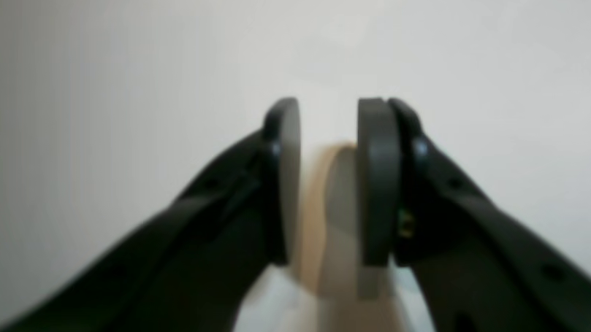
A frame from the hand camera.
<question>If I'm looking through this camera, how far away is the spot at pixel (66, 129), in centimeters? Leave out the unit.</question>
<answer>21.8</answer>
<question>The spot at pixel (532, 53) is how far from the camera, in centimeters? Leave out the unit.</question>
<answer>12.2</answer>
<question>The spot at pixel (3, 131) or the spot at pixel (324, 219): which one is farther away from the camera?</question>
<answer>spot at pixel (3, 131)</answer>
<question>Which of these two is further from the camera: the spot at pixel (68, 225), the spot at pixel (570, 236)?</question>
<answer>spot at pixel (68, 225)</answer>
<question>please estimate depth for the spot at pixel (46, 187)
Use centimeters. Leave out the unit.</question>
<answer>21.2</answer>
